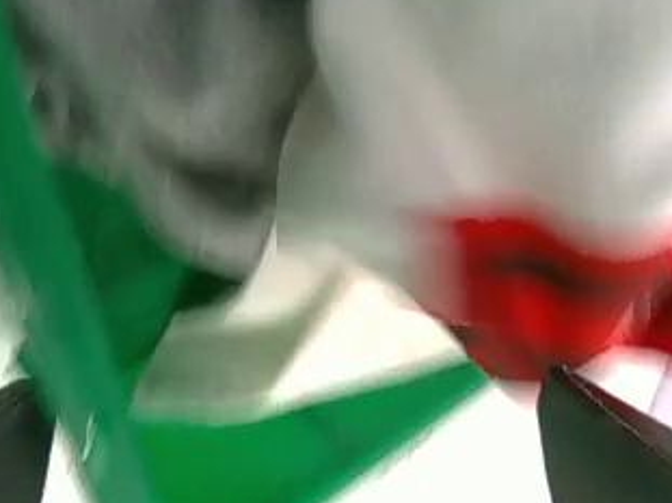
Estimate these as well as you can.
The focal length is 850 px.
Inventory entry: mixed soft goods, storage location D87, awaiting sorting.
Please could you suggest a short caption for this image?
Blurred close-up of colourful, fabric-like items

Tell me if the point at (139, 478) is beyond 400 millimetres from the camera. Return a boolean.
false

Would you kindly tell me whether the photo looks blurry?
Yes, the photo looks quite blurry.

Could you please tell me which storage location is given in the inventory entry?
The storage location given is D87.

For the point at (554, 441) and the point at (668, 119), which is farther from the camera?
the point at (554, 441)

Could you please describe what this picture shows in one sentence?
It is a blurry close-up of what look like soft, fabric-like items in grey, white and red, with green strips or panels around them and dark shapes at the lower corners.

The point at (569, 447) vs the point at (452, 296): is the first one farther from the camera? Return a boolean.
false

